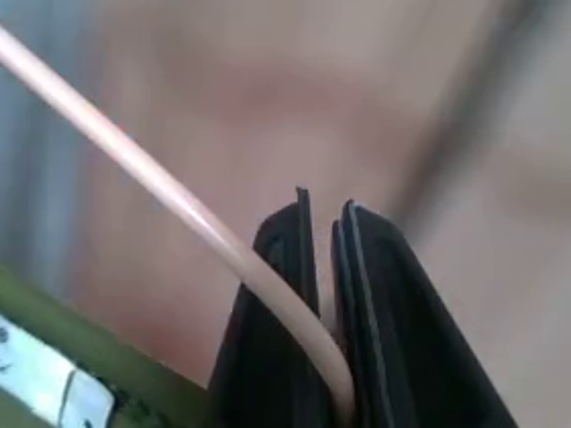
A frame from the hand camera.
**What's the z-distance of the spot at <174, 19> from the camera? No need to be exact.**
Around 60 cm.

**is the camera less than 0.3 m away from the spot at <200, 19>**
No.

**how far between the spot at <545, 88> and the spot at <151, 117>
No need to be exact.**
I'd say 39 cm.

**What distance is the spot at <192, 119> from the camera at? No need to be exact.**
The camera is 67 cm from the spot at <192, 119>.

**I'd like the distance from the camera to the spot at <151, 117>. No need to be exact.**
Roughly 67 cm.

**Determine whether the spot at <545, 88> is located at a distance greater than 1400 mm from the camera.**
No.

